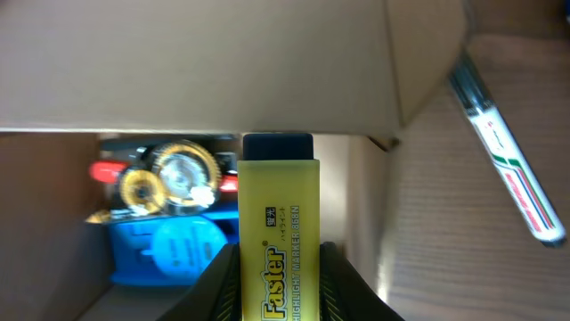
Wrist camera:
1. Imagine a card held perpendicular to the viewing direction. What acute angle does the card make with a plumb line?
77°
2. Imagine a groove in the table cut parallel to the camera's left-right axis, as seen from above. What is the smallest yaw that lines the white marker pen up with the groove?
58°
